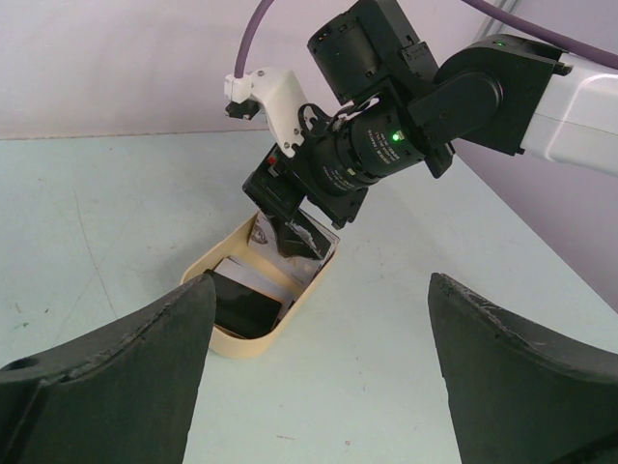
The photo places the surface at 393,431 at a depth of 38.6 cm.
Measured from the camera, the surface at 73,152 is 50.3 cm away.
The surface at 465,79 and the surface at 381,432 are 31.1 cm apart.
